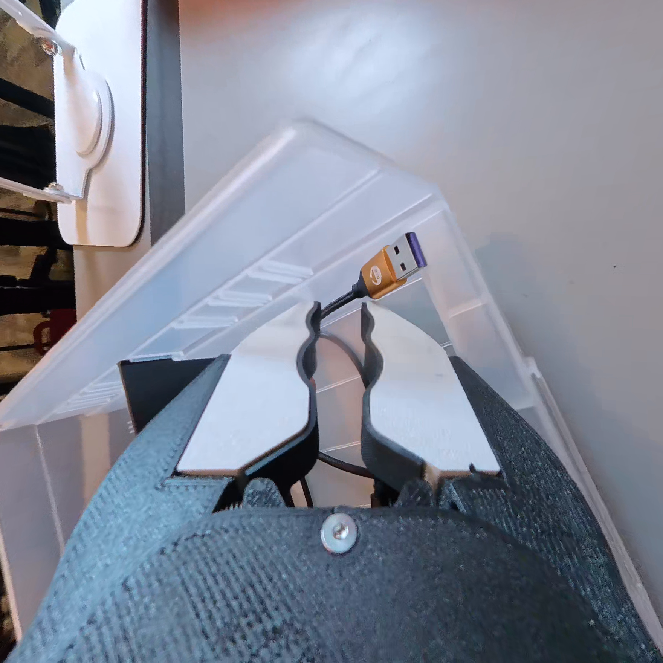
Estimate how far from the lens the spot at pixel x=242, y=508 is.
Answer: about 58 millimetres
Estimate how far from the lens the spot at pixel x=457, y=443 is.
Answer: about 68 millimetres
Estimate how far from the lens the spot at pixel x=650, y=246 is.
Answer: about 103 millimetres
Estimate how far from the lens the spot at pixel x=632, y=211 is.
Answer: about 105 millimetres
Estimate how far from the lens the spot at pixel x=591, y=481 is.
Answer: about 117 millimetres
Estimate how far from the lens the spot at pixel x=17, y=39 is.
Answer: about 2101 millimetres
